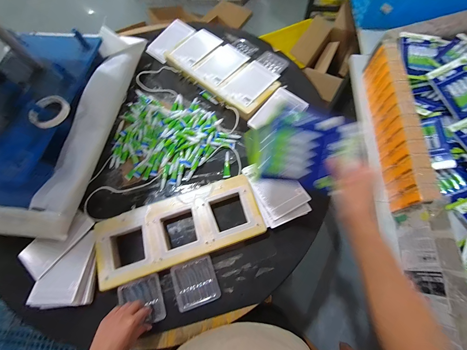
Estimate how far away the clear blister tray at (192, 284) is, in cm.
51.9
